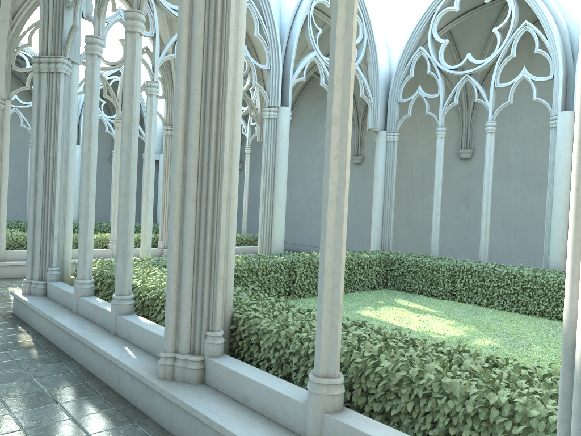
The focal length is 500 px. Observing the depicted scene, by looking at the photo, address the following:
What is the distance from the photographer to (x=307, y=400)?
333cm

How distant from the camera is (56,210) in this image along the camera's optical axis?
781cm

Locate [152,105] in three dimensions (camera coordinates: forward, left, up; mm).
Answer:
(9051, 2485, 2026)

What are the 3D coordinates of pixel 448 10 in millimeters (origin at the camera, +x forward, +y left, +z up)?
(12263, -3851, 5054)

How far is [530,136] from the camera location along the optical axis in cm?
1482

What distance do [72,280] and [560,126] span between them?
9.51 metres

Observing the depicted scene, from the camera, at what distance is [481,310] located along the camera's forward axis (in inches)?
391

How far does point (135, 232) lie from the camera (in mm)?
21634

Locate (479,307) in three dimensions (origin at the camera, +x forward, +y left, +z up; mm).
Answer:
(10184, -3830, -1820)

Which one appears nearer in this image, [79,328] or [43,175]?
[79,328]

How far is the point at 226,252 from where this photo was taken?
176 inches

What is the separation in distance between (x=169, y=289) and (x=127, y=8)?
1151 centimetres

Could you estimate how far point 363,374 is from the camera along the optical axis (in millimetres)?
3586

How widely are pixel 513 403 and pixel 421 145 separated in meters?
15.5

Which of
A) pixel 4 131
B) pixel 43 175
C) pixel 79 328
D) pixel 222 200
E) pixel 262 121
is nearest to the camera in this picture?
pixel 222 200

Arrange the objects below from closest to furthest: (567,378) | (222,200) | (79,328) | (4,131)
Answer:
1. (567,378)
2. (222,200)
3. (79,328)
4. (4,131)

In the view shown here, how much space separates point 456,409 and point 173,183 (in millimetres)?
2825

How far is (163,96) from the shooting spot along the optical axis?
46.8 feet

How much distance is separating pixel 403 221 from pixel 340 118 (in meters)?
15.4

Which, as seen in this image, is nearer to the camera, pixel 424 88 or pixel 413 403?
pixel 413 403

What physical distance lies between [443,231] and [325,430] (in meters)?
14.5

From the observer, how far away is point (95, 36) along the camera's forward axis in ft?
21.9

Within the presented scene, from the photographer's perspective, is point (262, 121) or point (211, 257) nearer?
point (211, 257)
